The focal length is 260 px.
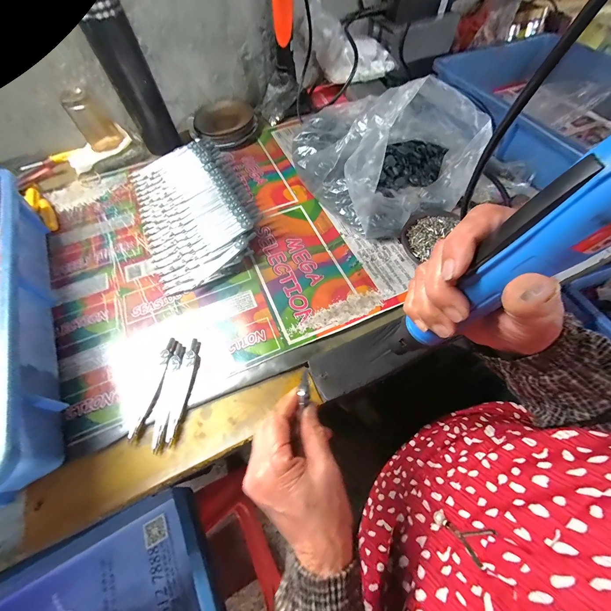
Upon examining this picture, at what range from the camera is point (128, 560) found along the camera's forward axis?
349 mm

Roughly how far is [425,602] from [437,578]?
0.018 meters

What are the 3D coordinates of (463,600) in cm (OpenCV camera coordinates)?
(10.8, 20.0, 18.0)

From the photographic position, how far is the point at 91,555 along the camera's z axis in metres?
0.349

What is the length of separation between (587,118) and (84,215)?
94.0cm

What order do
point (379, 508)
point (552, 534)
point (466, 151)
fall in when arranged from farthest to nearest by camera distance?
point (466, 151) → point (379, 508) → point (552, 534)

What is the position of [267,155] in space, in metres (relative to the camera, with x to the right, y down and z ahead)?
(-0.074, -0.286, 0.506)

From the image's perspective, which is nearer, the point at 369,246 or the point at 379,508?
the point at 379,508

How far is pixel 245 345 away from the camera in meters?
0.316

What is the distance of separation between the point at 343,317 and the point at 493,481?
0.667 feet

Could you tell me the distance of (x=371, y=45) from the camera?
53.8 centimetres

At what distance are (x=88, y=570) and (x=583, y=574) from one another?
51.6 centimetres

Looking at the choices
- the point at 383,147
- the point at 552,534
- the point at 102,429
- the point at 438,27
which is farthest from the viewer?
the point at 438,27

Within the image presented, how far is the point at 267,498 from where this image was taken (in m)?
0.183

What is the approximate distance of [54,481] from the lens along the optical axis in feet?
0.832

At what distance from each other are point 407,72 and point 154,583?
102.7cm

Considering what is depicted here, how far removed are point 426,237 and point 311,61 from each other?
0.514m

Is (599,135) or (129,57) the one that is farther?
(599,135)

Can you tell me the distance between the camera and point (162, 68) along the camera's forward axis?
1.592 ft

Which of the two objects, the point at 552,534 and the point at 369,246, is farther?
the point at 369,246

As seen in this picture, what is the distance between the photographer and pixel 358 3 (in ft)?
1.738

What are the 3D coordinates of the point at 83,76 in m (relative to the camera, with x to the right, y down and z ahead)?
(-0.375, -0.387, 0.447)

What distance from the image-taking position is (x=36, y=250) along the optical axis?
0.372 metres
